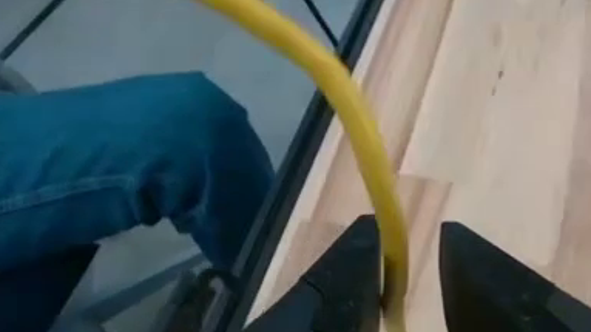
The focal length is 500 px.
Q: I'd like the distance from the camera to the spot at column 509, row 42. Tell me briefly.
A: It's 30.0 cm away.
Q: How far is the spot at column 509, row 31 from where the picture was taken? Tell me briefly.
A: 30.5 cm, roughly.
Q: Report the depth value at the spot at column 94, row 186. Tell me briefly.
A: The depth is 54.3 cm.
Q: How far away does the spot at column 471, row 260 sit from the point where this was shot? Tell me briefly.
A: I'd estimate 8.2 cm.
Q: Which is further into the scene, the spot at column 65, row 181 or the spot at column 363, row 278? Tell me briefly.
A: It's the spot at column 65, row 181.
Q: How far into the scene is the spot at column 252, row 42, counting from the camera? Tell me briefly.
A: It's roughly 166.0 cm from the lens.
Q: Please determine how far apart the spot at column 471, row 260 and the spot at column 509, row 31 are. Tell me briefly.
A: Close to 26.9 cm.
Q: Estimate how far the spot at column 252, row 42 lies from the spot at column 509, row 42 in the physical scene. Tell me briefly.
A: Roughly 142.4 cm in a straight line.
